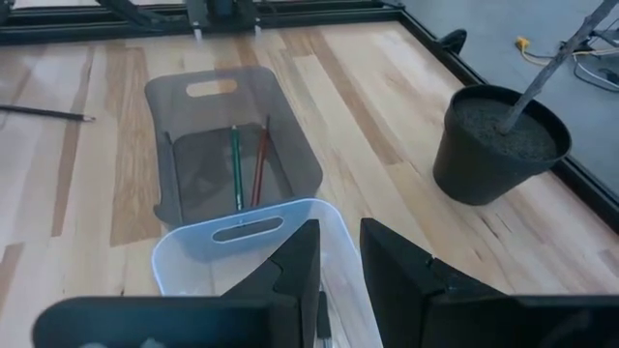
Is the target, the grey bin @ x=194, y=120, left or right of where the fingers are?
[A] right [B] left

B

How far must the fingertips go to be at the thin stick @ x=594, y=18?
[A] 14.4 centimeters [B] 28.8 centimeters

B

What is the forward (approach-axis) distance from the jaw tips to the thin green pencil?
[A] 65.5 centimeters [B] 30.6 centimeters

B

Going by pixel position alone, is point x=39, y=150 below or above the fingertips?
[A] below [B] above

B

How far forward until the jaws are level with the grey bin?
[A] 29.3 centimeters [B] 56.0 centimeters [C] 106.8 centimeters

A

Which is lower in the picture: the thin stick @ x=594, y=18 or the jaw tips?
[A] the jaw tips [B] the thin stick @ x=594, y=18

A

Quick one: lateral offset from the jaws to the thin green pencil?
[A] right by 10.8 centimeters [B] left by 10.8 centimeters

B

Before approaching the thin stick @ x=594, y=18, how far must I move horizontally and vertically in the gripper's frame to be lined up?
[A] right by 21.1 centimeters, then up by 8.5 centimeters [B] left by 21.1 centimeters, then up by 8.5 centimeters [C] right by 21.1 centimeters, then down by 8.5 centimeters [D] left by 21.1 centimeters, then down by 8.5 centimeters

A

